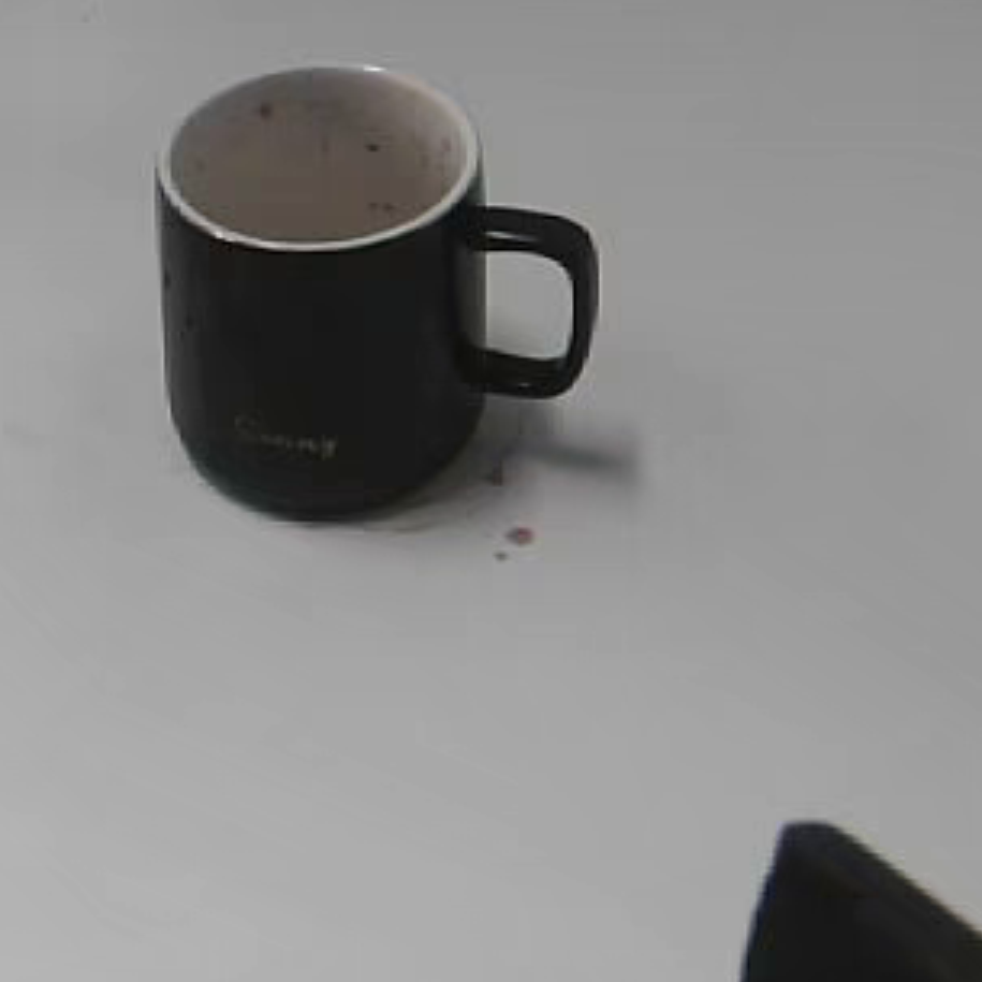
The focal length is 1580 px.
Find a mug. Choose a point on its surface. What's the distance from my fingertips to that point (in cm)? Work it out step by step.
Where the fingertips would meet: pixel (303, 964), depth ≈ 12.1 cm
Mug: pixel (352, 384), depth ≈ 39.4 cm
Forward = object depth - fingertip depth = 39.4 - 12.1 = 27.3 cm
Right of the fingertips ≈ 1.0 cm
Down from the fingertips ≈ -8.8 cm
Distance = sqrt(forward^2 + right^2 + down^2) = sqrt(27.3^2 + 1.0^2 + (-8.8)^2) = 28.7 cm
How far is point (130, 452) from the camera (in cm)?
45.0
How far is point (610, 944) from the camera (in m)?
0.351
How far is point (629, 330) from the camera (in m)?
0.479
